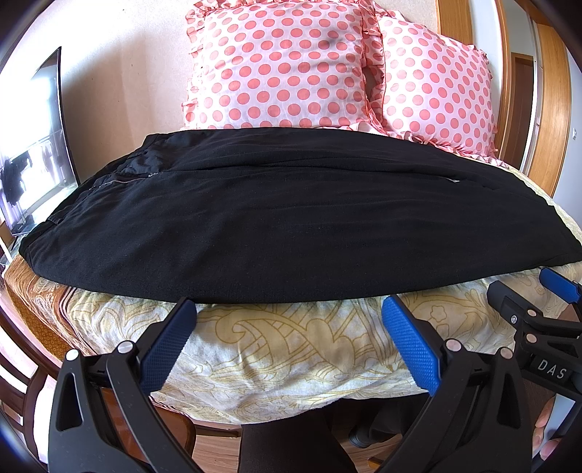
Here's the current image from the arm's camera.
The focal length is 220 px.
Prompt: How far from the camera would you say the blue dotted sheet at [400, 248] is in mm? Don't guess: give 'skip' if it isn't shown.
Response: skip

Prompt: Is the spot at [320, 236] more in the foreground than the spot at [219, 135]?
Response: Yes

Prompt: What depth does the camera see the yellow patterned bedspread at [291, 349] at in mm? Don't guess: give 'skip' if it isn't shown.
Response: 101 mm

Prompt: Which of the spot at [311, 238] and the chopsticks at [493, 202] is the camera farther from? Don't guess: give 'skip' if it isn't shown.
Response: skip

